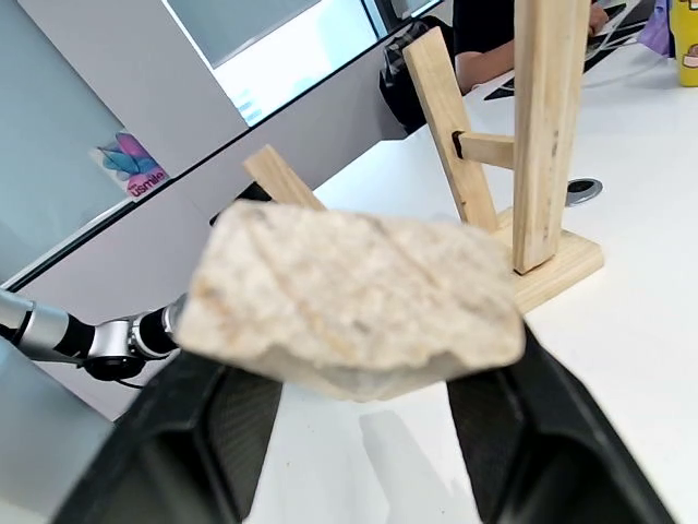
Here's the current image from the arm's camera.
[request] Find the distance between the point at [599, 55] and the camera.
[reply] 68.8 centimetres.
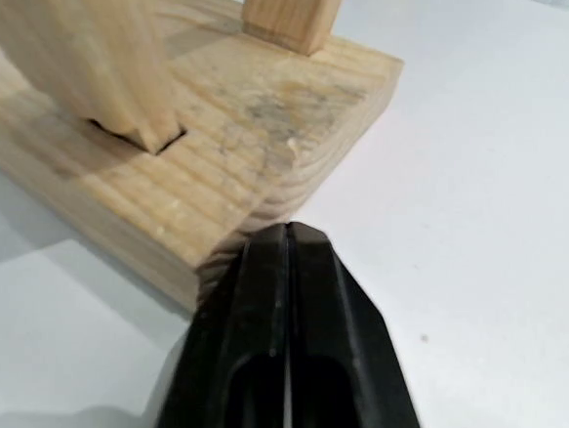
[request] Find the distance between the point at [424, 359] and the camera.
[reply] 8.5 centimetres.
